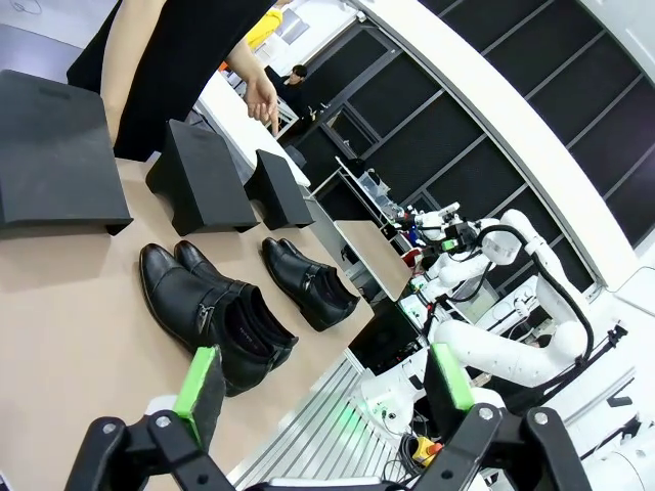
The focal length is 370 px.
Prompt: Of the spot at pixel (468, 84) and the spot at pixel (40, 231), which sits deeper in the scene?
Response: spot at pixel (468, 84)

Prompt: What's the depth to the spot at pixel (573, 212)? Use m. Digits only.
Response: 3.48

Prompt: Tell me the distance between the spot at pixel (40, 231) and the spot at pixel (468, 84). Use m. Digits only.
Response: 4.32

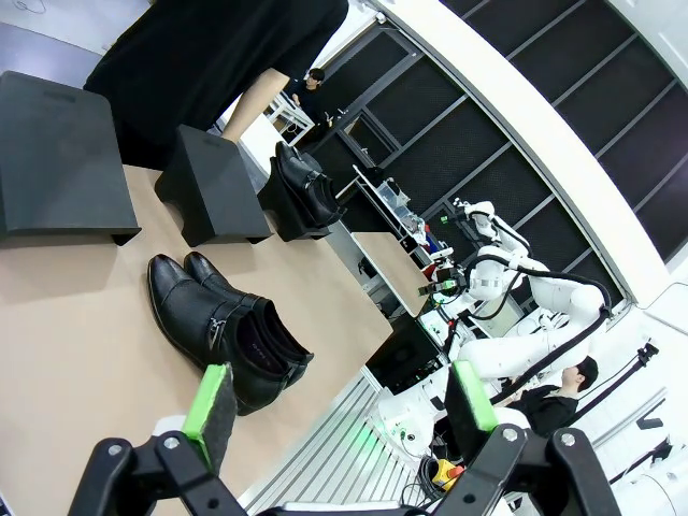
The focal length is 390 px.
Prompt: Of the spot at pixel (57, 328) and the spot at pixel (134, 86), which sits deeper in the scene?
Response: spot at pixel (134, 86)

Prompt: What's the depth to the spot at pixel (192, 140)? Use m. Digits only.
Response: 0.72

Prompt: Tell me the distance between the spot at pixel (603, 70) and the spot at pixel (628, 122). Use m. Digits only.
Response: 0.63

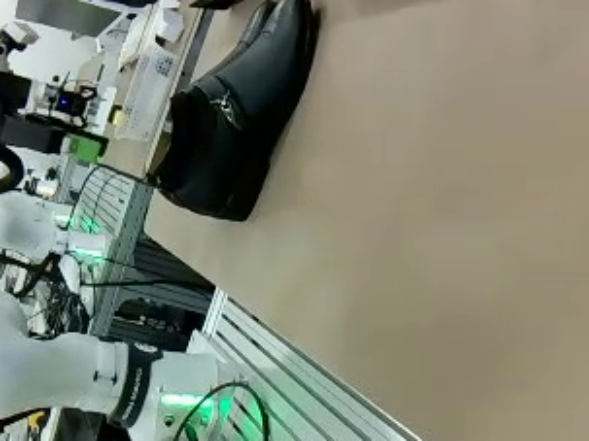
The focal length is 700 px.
Prompt: Of the spot at pixel (346, 55) and the spot at pixel (138, 61), which sits deeper in the scene?
Response: spot at pixel (138, 61)

Prompt: What's the depth to the spot at pixel (222, 160)? Use m. Digits only.
Response: 0.74

Prompt: Tell me the distance between the spot at pixel (346, 55) and the spot at pixel (560, 261). Use m. Digits only.
Response: 0.38

